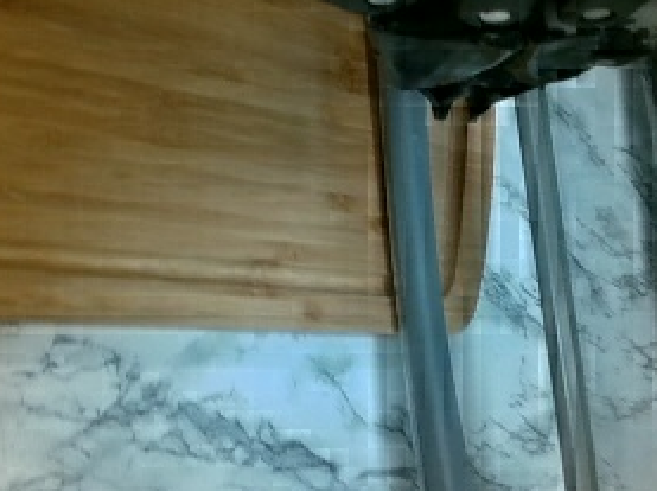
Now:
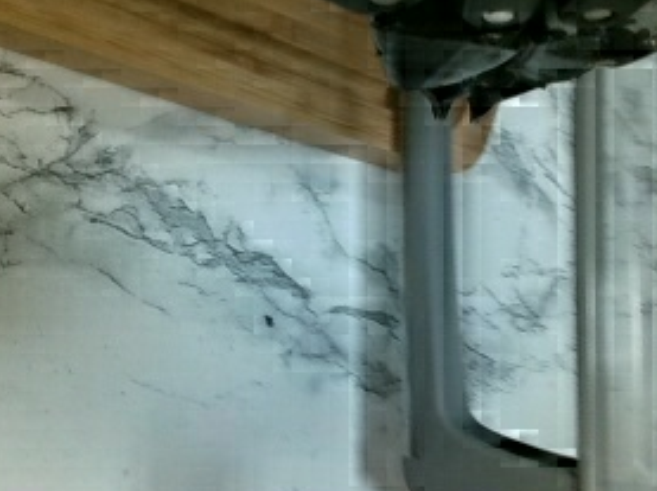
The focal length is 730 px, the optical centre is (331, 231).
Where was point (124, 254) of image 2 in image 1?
[175, 472]
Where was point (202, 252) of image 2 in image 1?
[241, 453]
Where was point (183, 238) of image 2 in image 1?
[223, 445]
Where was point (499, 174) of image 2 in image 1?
[494, 314]
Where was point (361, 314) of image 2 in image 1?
[385, 473]
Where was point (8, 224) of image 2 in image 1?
[78, 471]
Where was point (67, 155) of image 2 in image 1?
[119, 399]
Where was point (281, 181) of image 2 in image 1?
[300, 372]
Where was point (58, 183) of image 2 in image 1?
[114, 425]
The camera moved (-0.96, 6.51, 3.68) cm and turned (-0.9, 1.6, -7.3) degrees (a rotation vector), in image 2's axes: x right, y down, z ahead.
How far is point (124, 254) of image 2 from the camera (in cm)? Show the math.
In image 1: (175, 472)
Lens distortion: small
With the camera's turn undone = (175, 472) rotated by (0.9, -1.6, 7.3) degrees = (126, 438)
Disparity in y = 438 - 254 = 184 px
Pixels from centre = 438 - 231 = 207 px
Depth = (focal length × move down - pixels from centre × move ahead) / disparity = (730 × 6.51 - 207 × 3.68) / 184 = (4752.3 - 761.76) / 184 = 3990.54 / 184 = 21.7 cm
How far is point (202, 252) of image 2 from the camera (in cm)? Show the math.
In image 1: (241, 453)
Lens distortion: small
With the camera's turn undone = (241, 453) rotated by (0.9, -1.6, 7.3) degrees = (194, 427)
Disparity in y = 427 - 252 = 175 px
Pixels from centre = 427 - 231 = 196 px
Depth = (focal length × move down - pixels from centre × move ahead) / disparity = (730 × 6.51 - 196 × 3.68) / 175 = (4752.3 - 721.28) / 175 = 4031.02 / 175 = 23.0 cm
